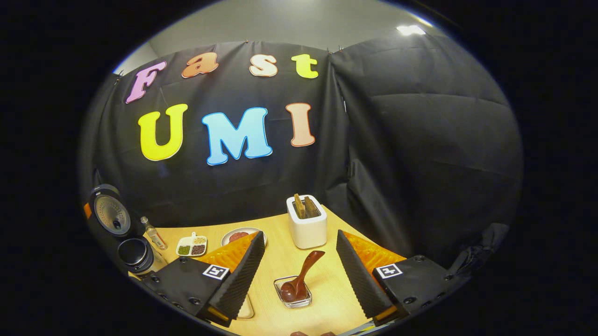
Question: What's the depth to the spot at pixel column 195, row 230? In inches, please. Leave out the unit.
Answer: 23.4

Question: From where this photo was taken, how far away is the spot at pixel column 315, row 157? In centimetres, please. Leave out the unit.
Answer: 97.5

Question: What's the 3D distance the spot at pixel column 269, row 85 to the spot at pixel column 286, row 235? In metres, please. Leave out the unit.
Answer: 0.944

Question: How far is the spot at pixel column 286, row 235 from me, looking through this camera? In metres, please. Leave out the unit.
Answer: 0.596

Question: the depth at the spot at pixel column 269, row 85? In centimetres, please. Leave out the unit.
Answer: 76.3

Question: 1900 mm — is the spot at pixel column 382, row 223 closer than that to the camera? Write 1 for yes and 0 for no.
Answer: 1

